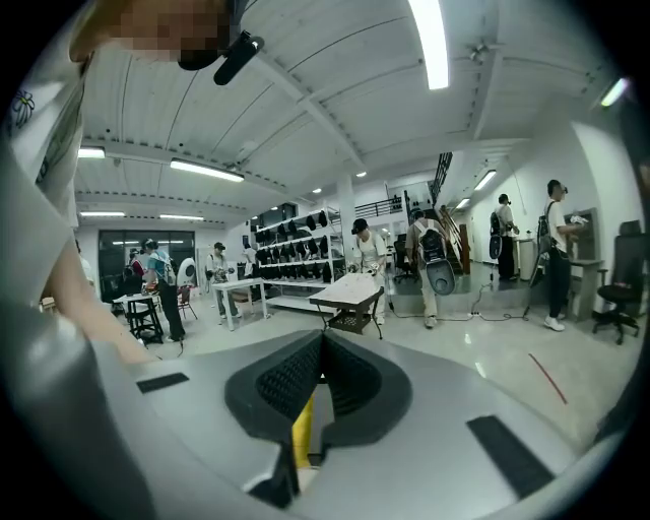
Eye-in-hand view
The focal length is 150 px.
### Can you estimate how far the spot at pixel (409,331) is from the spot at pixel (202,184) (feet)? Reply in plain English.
Estimated: 14.8 feet.

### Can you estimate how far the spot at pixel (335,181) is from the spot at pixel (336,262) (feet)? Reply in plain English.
Estimated: 5.3 feet.

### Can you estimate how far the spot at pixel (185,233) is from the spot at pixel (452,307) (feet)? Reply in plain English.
Estimated: 24.1 feet.

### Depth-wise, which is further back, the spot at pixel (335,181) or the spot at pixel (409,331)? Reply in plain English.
Looks like the spot at pixel (335,181).

